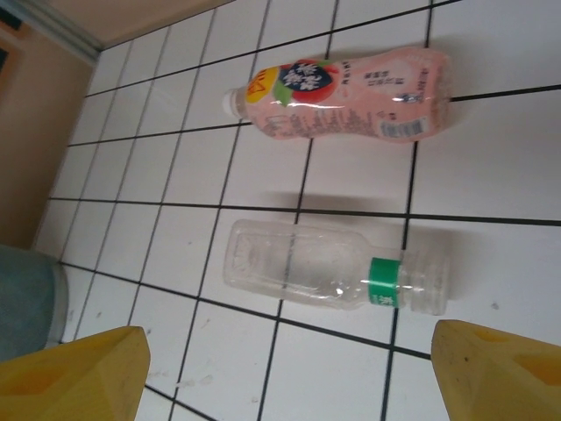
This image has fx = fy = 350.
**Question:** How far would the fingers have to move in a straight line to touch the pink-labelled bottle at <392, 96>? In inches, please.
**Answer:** Approx. 8.2 in

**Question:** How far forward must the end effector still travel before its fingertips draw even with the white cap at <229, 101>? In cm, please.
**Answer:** Approx. 29.2 cm

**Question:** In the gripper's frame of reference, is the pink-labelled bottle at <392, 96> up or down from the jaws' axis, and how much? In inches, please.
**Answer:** 1.5 in up

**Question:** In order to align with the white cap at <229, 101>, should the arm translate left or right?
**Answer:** Left

